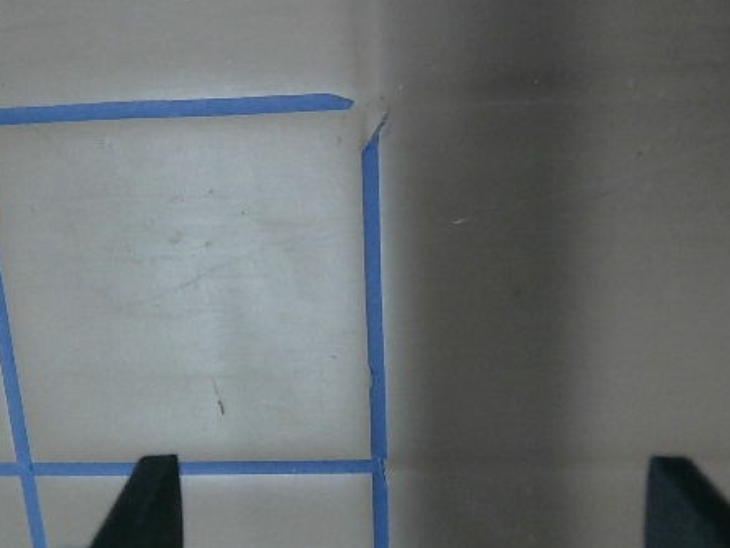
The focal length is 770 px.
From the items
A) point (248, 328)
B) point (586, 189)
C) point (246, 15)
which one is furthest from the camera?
point (248, 328)

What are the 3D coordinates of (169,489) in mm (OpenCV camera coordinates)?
(-33, 37, 132)

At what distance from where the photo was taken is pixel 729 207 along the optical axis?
0.45m

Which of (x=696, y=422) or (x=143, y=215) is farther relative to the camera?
(x=696, y=422)

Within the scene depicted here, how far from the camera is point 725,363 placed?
1.579 feet

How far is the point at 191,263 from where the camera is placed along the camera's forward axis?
46.8cm

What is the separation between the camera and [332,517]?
1.715 feet

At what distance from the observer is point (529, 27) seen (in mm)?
420

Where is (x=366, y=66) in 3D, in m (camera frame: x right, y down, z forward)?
(0.001, -0.117, 0.428)

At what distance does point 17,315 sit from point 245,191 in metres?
0.17

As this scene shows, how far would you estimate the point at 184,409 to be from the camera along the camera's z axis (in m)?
0.50

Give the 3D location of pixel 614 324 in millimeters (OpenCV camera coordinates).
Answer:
(152, 30, 475)

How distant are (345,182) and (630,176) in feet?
0.54

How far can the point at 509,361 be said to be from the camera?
484 mm

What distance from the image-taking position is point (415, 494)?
1.692ft

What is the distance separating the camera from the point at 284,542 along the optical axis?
0.53 m

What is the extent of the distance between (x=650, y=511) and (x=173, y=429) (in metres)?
0.41

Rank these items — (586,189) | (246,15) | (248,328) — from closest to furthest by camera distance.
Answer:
(246,15) < (586,189) < (248,328)

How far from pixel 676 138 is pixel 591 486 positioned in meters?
0.23

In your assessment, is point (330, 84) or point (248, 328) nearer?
point (330, 84)

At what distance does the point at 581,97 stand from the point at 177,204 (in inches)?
9.56

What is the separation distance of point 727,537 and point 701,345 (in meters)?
0.40
